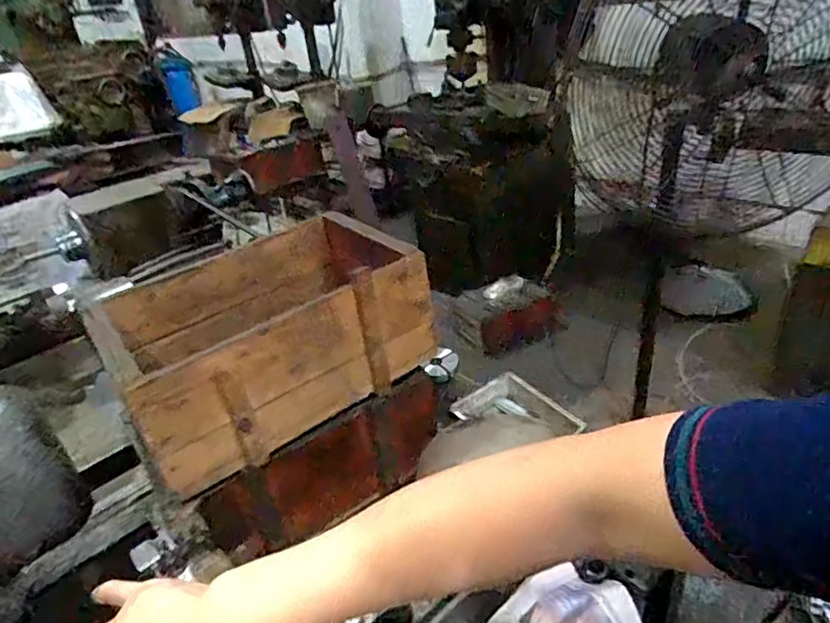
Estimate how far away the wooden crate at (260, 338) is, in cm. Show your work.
Opposite edges: (123, 405), (426, 264)
True size: about 42.0 cm
Size in pixels = sqrt((426 - 123)^2 + (405 - 264)^2) = 334 px
Focal length: about 560 px
Depth = focal length * true size / size in pixels = 560 * 42.0 / 334 = 70.4 cm
